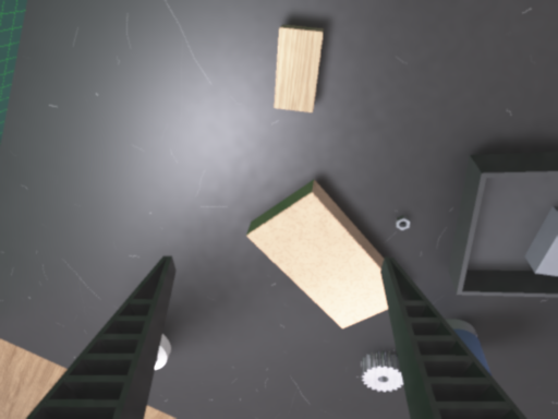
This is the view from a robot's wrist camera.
Prompt: For the nut @ (x=402, y=225) and the block @ (x=298, y=67), which is farther from the camera? Return JSON.
Response: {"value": "nut"}

Prompt: What distance separates the block @ (x=298, y=67) from the spot at pixel (x=214, y=218)? [centimetres] Return JSON.
Response: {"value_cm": 19.9}

Prompt: Between the nut @ (x=402, y=225) and the box @ (x=323, y=254), what's the distance? [centimetres] Return JSON.
Response: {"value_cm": 9.0}

Prompt: Nearer to camera: the gear @ (x=381, y=371), or the box @ (x=323, y=254)? Return JSON.
Response: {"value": "box"}

